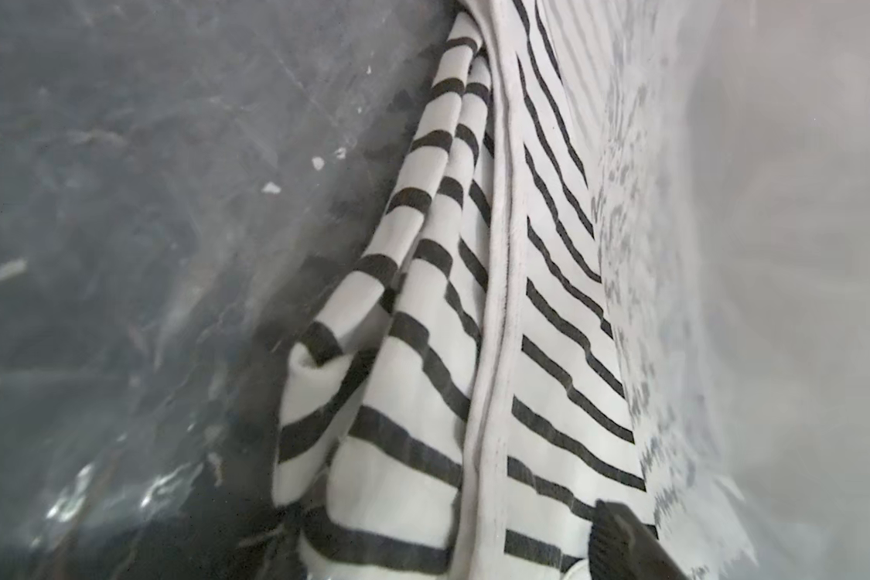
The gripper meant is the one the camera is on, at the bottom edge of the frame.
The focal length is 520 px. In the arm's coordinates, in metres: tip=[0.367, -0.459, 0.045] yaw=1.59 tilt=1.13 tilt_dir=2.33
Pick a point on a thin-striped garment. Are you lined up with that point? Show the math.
Thin-striped garment: pixel (457, 412)
Going straight down, the gripper lands at: (433, 547)
Error right in the image ≈ 0.010 m
Error up in the image ≈ 0.022 m
Image right, in the arm's axes = (cos(yaw), sin(yaw)) = (cos(1.59), sin(1.59)) = (-0.019, 1.000)
Image up, in the arm's axes = (-sin(yaw), cos(yaw)) = (-1.000, -0.019)
Move = error right * image right + error up * image up = 0.010 * (-0.019, 1.000) + 0.022 * (-1.000, -0.019) = (-0.022, 0.010) m
Target = tip + move = (0.367, -0.459) + (-0.022, 0.010) = (0.345, -0.449) m
Length of the move = sqrt((-0.022)^2 + 0.010^2) = 0.024 m
Lined up (within 0.02 m)? 0.024 >= 0.02, so no
